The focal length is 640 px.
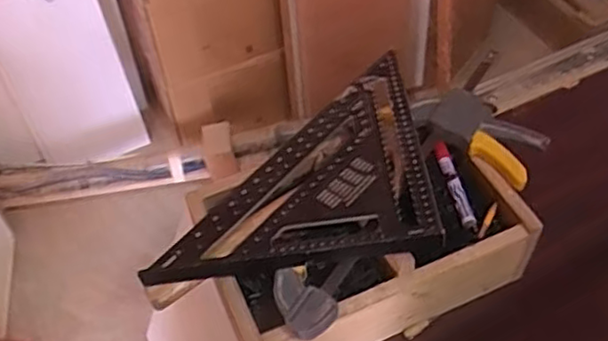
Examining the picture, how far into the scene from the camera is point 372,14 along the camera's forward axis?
5.218 ft

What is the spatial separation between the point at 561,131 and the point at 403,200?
0.386 meters

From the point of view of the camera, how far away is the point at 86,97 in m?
1.717

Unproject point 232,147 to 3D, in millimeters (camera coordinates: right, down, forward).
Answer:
(-178, -56, 1605)

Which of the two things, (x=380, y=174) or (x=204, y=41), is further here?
(x=204, y=41)

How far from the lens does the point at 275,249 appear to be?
646mm

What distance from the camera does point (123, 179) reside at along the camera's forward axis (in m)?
1.609

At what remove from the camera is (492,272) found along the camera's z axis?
72.6 cm

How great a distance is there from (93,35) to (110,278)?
604 mm

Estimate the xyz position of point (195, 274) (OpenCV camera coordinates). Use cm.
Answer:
(-11.0, 10.5, 64.8)

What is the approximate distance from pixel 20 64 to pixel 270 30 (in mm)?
626

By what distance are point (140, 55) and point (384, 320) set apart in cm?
124.2

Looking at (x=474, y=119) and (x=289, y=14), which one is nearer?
(x=474, y=119)

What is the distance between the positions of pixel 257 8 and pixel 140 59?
390 millimetres

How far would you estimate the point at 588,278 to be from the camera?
0.748m

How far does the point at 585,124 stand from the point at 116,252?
3.690ft

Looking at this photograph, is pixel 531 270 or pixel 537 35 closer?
pixel 531 270

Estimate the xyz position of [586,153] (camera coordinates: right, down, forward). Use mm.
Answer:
(399, -24, 910)

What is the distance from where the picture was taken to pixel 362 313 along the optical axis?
664 mm

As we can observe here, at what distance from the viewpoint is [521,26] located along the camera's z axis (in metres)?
1.918

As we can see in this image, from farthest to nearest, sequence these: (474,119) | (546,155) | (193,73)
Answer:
(193,73) > (546,155) > (474,119)

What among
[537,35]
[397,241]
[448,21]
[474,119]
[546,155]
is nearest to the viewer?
[397,241]

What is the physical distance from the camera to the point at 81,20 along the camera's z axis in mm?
1568
